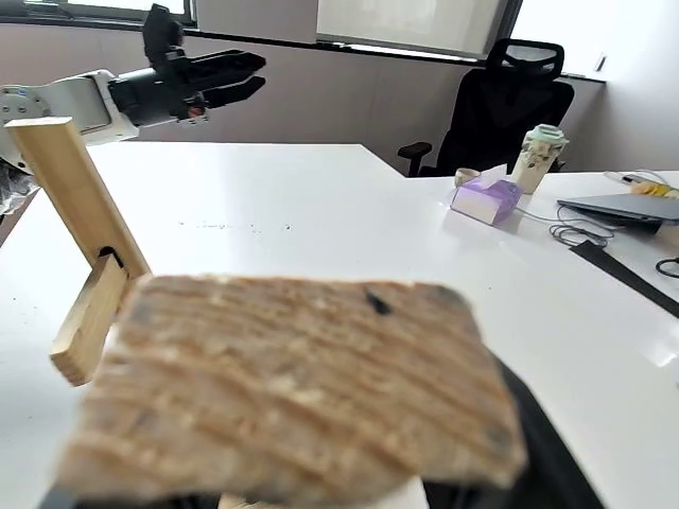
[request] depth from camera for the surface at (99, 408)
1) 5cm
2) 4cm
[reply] 1
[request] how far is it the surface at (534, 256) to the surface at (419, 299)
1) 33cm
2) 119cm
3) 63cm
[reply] 3
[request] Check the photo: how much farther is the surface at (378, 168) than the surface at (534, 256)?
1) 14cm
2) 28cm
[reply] 2
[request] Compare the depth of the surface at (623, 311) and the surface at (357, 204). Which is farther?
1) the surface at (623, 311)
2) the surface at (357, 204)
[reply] 2
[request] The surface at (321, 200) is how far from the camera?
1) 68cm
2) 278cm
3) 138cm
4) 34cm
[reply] 1
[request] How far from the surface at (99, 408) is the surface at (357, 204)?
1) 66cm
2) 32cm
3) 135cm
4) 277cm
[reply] 1
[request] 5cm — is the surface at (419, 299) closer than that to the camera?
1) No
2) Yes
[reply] 1
